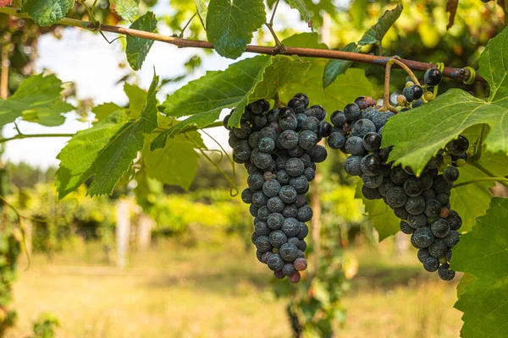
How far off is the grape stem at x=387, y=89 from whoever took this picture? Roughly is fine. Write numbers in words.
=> Sixty-one centimetres
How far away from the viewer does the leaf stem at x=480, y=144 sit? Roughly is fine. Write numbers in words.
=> Sixty-two centimetres
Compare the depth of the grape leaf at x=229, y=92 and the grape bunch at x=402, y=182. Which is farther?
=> The grape leaf
